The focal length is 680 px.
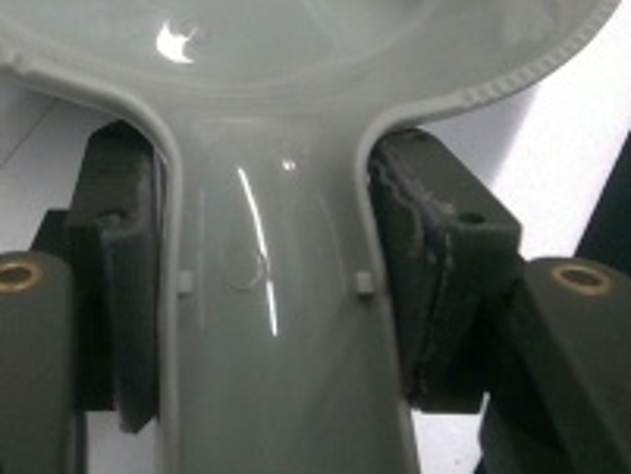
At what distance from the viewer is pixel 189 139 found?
9.7 cm

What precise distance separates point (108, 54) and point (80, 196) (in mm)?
41

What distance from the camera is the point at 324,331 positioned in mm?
88

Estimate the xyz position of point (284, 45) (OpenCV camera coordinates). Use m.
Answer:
(-0.006, -0.035, 0.125)

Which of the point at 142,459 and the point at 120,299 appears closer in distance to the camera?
the point at 120,299

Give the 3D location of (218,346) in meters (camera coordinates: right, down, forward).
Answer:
(-0.012, 0.014, 0.084)

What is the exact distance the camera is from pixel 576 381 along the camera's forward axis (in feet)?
0.219

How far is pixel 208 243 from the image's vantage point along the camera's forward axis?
0.296 feet

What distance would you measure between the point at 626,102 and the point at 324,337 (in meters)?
0.121

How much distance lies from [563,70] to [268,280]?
4.36 inches

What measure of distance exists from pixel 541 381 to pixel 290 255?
0.034 meters

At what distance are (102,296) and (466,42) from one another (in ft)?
0.273

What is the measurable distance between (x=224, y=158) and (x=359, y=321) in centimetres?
3.0

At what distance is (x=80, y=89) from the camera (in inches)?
3.51

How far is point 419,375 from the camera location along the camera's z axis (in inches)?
3.43

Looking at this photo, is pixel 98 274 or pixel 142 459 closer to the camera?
pixel 98 274

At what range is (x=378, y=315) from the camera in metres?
0.090

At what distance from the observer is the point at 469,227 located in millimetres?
81

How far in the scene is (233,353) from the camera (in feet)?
0.276

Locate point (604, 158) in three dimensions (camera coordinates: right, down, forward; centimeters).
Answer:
(6.5, -1.8, 16.7)

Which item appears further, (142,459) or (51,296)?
(142,459)
